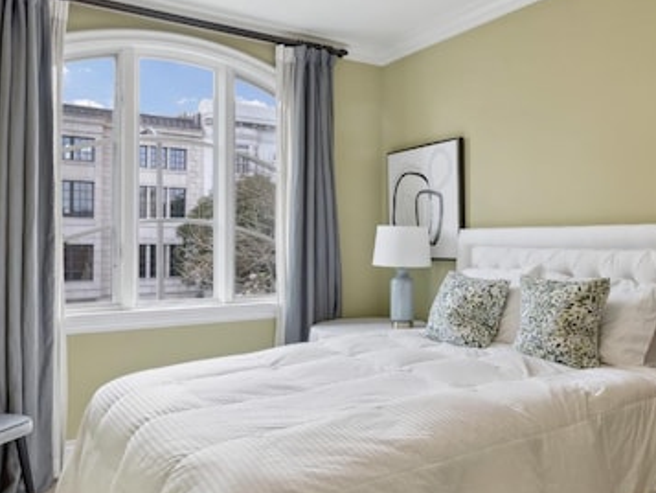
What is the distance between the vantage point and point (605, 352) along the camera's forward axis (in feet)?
7.98

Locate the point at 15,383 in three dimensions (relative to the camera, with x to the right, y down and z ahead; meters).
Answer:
(-1.57, 0.70, 3.30)

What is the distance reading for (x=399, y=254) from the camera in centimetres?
369

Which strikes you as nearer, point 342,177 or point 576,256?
point 576,256

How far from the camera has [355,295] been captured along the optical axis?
451 centimetres

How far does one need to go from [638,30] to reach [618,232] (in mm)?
992

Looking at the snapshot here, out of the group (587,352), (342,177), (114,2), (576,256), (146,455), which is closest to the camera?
(146,455)

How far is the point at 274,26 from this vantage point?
4.20m

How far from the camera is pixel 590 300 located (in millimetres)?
2453

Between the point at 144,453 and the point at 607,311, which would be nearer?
the point at 144,453

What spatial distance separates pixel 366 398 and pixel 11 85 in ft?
8.45

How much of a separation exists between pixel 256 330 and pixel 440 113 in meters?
1.94

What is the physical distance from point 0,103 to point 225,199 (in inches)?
53.1

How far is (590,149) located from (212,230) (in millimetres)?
2469

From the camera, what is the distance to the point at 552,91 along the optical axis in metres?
3.25

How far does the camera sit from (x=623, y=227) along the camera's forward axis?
274cm

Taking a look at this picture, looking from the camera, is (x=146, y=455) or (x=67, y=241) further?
(x=67, y=241)

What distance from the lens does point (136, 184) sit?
391cm

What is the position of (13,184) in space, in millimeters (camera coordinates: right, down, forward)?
(-1595, -314, 3348)

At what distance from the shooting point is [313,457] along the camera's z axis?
5.08ft

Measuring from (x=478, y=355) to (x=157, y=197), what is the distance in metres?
2.36

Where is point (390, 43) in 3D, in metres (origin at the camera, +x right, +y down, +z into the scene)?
(0.47, -1.49, 4.44)

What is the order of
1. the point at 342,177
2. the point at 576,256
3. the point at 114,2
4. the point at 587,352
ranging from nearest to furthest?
the point at 587,352 < the point at 576,256 < the point at 114,2 < the point at 342,177
